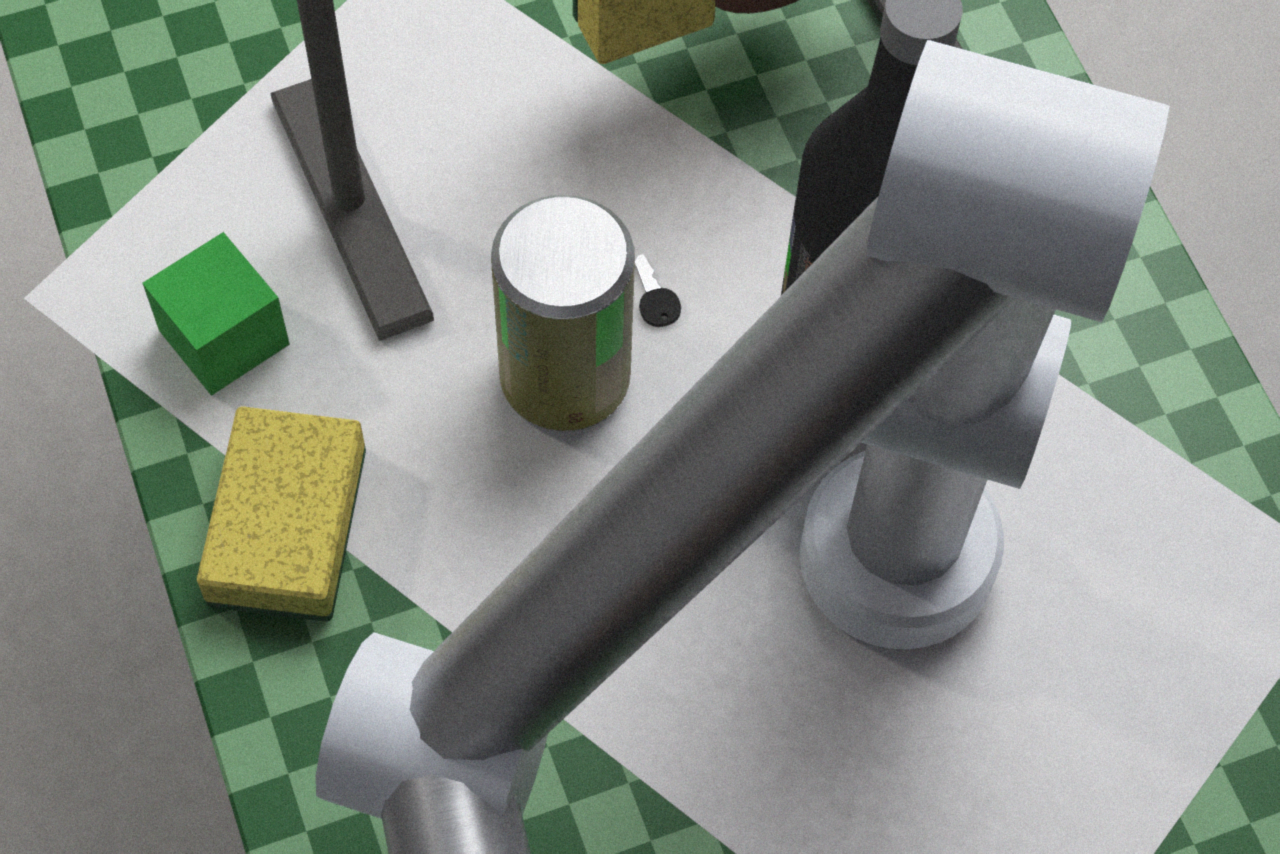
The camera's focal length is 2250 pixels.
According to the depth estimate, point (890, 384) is 0.748 m from the camera.
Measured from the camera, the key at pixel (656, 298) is 1.154 m away.
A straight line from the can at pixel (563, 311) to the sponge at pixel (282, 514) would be 0.171 m long.
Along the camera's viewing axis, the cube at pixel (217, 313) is 1.093 m out.
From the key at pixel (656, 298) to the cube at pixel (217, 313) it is 0.223 m.
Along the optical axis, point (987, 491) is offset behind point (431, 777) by 0.185 m.
